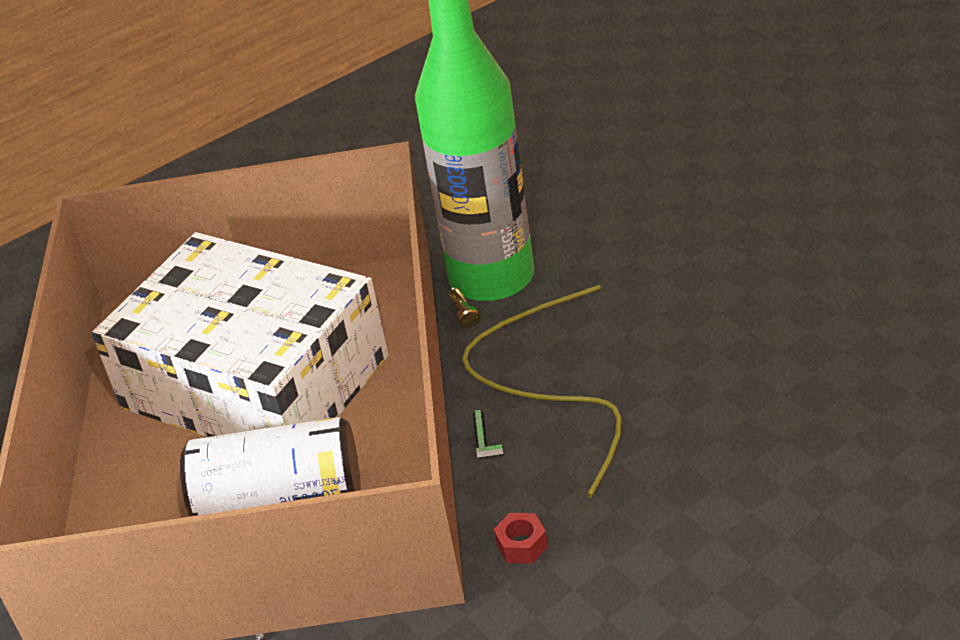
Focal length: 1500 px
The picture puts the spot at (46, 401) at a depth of 114 cm.
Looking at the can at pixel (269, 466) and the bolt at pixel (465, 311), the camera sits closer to the can.
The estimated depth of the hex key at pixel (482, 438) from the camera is 114 cm.
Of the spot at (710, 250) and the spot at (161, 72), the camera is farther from the spot at (161, 72).
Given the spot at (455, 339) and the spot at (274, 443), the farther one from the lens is the spot at (455, 339).
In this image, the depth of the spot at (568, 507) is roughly 109 cm.
